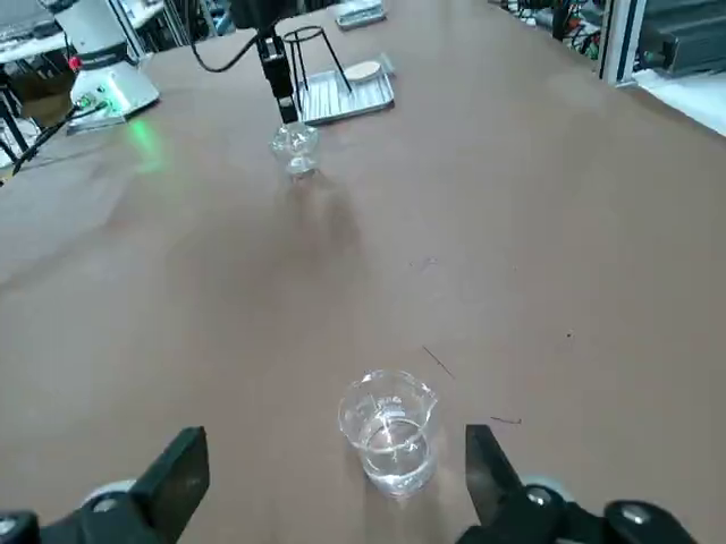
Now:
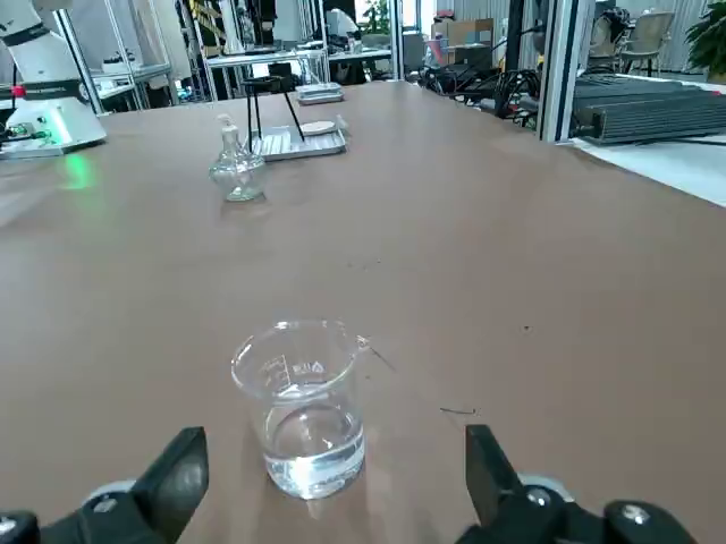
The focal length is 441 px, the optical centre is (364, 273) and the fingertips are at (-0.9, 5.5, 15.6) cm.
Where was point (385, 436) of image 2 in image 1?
[450, 441]
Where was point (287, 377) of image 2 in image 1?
[374, 408]
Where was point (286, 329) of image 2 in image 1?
[371, 380]
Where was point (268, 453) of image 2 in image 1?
[365, 459]
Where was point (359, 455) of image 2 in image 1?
[431, 460]
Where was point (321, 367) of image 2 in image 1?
[399, 400]
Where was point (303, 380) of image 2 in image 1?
[386, 408]
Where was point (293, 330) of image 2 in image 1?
[376, 379]
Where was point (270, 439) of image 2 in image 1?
[365, 448]
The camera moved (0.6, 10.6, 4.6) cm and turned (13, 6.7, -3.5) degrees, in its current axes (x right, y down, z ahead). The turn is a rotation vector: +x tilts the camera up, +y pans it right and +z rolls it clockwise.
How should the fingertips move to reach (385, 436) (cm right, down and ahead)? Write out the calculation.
Same point in image 1: (450, 441)
Lens distortion: small
With the camera's turn undone = (450, 441) rotated by (-13, -6.7, 3.5) degrees = (390, 569)
Shift in y = 569 - 436 = 133 px
Pixels from centre = 569 - 273 = 296 px
Depth = (focal length × move down - pixels from centre × move ahead) / shift = (441 × 10.6 - 296 × 4.6) / 133 = (4674.6 - 1361.6) / 133 = 3313 / 133 = 24.9 cm
Right of the camera = (x - centre x) × depth / focal length = (385 - 364) × 24.9 / 441 = 1.2 cm
Down from the camera = (y - centre y) × depth / focal length = (436 - 273) × 24.9 / 441 = 9.2 cm
Offset = (right, down, depth) - fingertips = (1.2, 9.2, 24.9) - (-0.9, 5.5, 15.6) = (2.1, 3.7, 9.3) cm
Between the fingers? no
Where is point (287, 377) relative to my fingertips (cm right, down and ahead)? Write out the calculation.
Same point in image 1: (374, 408)
Lens distortion: small
With the camera's turn undone = (374, 408) rotated by (-13, -6.7, 3.5) degrees = (308, 528)
Shift in y = 528 - 377 = 151 px
Pixels from centre = 528 - 273 = 255 px
Depth = (focal length × move down - pixels from centre × move ahead) / shift = (441 × 10.6 - 255 × 4.6) / 151 = (4674.6 - 1173) / 151 = 3501.6 / 151 = 23.2 cm
Right of the camera = (x - centre x) × depth / focal length = (287 - 364) × 23.2 / 441 = -4.1 cm
Down from the camera = (y - centre y) × depth / focal length = (377 - 273) × 23.2 / 441 = 5.5 cm
Offset = (right, down, depth) - fingertips = (-4.1, 5.5, 23.2) - (-0.9, 5.5, 15.6) = (-3.2, 0.0, 7.6) cm
Between the fingers? no
